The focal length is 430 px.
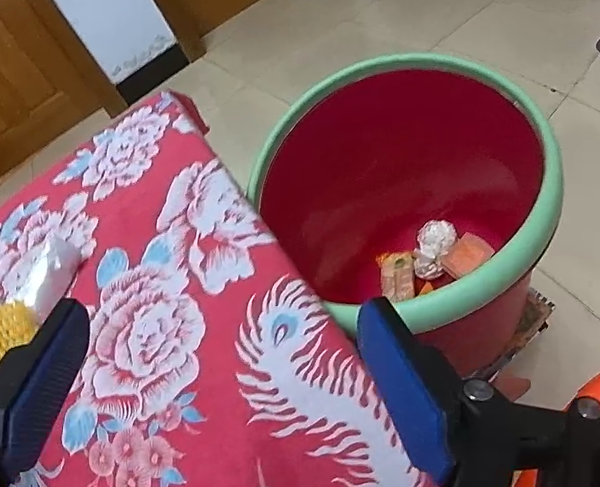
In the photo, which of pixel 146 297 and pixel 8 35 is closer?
pixel 146 297

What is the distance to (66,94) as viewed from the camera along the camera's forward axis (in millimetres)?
1755

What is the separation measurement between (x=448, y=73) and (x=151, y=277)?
0.29 metres

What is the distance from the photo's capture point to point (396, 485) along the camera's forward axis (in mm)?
162

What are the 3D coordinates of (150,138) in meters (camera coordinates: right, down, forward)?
(-0.151, -0.105, 0.406)

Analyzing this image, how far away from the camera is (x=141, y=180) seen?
36.1 centimetres

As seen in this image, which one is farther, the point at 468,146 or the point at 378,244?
the point at 378,244

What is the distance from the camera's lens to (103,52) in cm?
158.0

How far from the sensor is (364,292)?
506 millimetres

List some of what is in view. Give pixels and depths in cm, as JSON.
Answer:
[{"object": "red bucket", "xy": [549, 188], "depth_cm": 22.4}, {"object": "crumpled white wad", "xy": [433, 244], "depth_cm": 47.5}]

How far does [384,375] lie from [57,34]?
6.167ft

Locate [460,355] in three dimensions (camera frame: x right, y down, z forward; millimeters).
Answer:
(141, 98, 346)

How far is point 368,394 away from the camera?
19.2 cm

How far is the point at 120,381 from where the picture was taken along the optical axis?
238 mm

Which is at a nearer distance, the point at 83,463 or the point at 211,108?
the point at 83,463

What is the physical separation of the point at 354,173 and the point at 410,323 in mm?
236

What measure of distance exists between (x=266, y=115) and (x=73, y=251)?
1131mm

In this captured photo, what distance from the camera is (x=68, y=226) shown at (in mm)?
362
